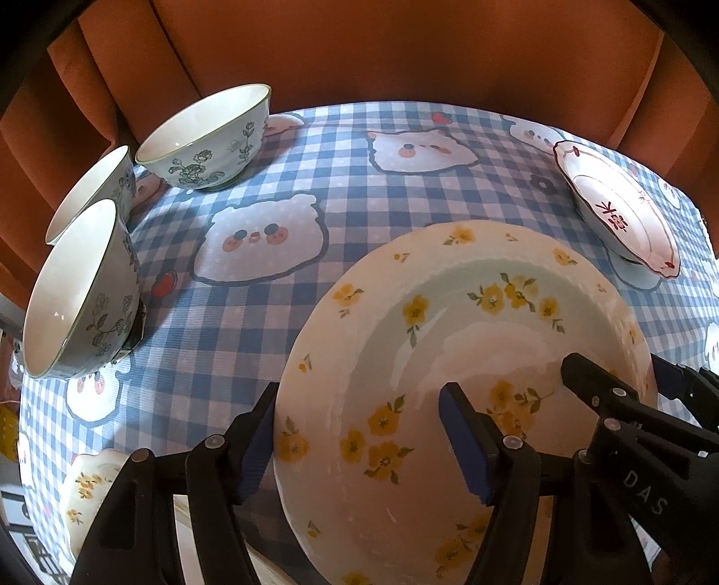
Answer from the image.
camera range to the spot at 212,237:
18.2 cm
farther object (the spot at 341,142 | the spot at 313,400):
The spot at 341,142
the spot at 492,317 to the spot at 341,142 straight line:
20.7 cm
the spot at 436,131 range from camera:
23.3 cm
nearer to lens (the spot at 492,317 / the spot at 302,209):
The spot at 492,317
